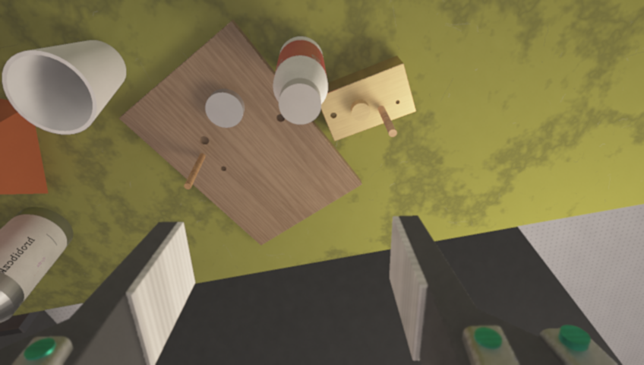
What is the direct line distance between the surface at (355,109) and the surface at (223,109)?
0.13 m

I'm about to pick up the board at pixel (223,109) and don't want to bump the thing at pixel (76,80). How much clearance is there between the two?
0.02 m

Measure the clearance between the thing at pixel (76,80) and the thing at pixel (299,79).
0.14 m

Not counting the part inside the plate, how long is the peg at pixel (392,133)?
0.06 m

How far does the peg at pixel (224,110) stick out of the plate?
0.01 m

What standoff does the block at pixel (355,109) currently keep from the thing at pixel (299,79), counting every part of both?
0.01 m

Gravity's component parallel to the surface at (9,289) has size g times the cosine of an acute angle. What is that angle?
0°

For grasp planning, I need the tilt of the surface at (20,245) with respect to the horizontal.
90°

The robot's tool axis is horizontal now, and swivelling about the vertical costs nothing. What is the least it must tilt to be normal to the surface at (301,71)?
20°

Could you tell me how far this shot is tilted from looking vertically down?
33°

